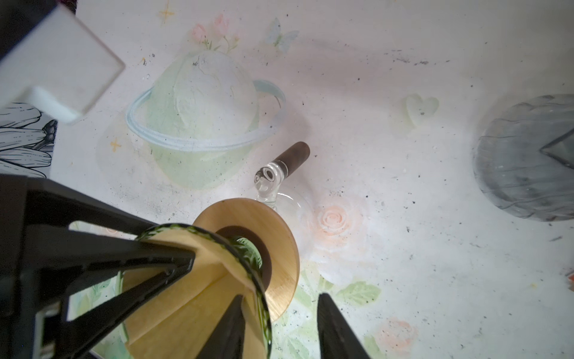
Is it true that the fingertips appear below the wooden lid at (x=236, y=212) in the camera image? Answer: yes
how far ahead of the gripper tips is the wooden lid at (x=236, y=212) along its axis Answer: 7.4 centimetres
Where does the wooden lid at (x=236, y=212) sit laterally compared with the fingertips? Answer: 3.4 centimetres to the left
